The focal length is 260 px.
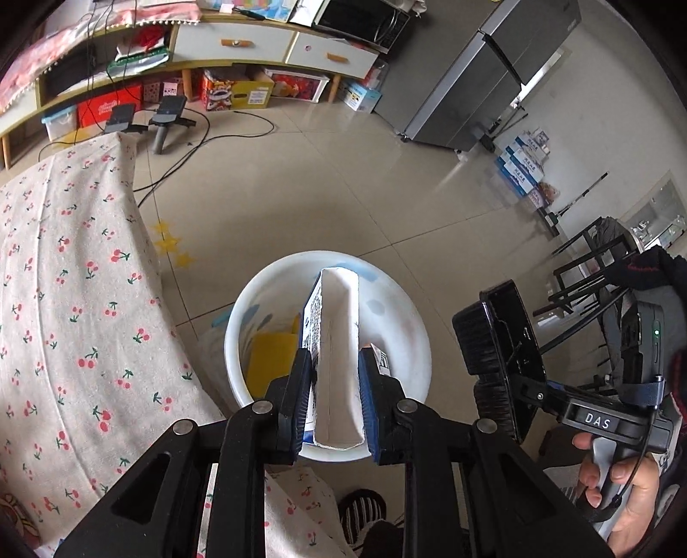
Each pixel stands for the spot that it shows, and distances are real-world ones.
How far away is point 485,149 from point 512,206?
102.4cm

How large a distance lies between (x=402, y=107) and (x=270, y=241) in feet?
3.740

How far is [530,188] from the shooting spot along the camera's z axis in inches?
77.81

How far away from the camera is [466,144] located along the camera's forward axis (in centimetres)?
151.4

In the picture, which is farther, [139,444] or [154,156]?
[154,156]

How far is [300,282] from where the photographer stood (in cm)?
26.1

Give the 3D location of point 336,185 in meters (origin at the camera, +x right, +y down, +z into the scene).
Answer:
(0.004, -0.328, 0.783)

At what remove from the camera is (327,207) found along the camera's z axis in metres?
0.711

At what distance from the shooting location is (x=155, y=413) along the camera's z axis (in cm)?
12.9

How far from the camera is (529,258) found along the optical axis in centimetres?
134.5

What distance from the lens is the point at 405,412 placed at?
72 mm

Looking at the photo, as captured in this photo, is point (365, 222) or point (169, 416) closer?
point (169, 416)

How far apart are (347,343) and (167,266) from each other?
46.5 cm

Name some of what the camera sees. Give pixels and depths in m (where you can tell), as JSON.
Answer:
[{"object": "flattened white carton", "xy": [338, 343], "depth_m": 0.126}, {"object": "cherry-print cloth", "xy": [72, 300]}, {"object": "low yellow cabinet", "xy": [257, 43]}, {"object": "grey fridge", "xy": [493, 77]}, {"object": "white bin", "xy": [257, 300], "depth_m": 0.215}, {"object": "tiled floor", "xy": [343, 180], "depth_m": 0.810}]

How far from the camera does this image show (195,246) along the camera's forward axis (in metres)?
0.485

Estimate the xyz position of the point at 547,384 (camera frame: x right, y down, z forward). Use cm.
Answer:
(14.3, 6.4, 12.7)

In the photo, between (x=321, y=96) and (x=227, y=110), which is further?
(x=321, y=96)

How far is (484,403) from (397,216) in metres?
0.775
